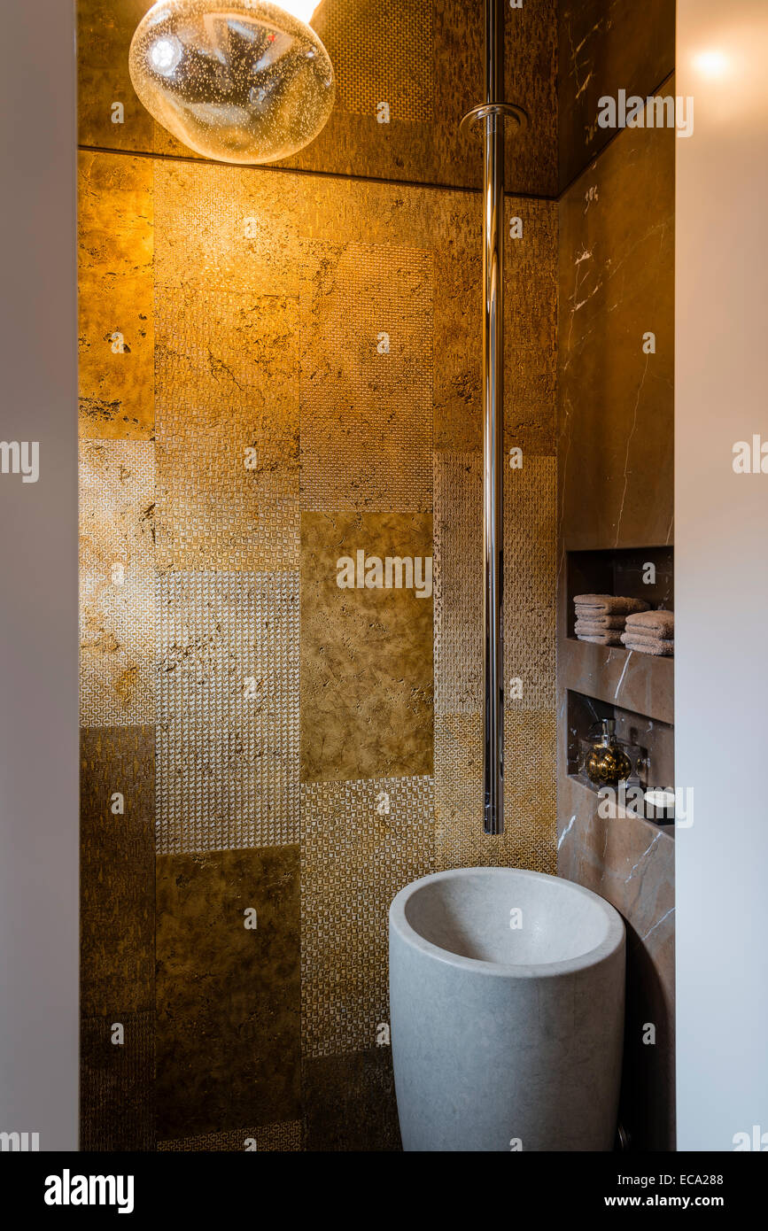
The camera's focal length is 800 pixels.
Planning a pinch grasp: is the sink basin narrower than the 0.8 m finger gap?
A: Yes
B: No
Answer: A
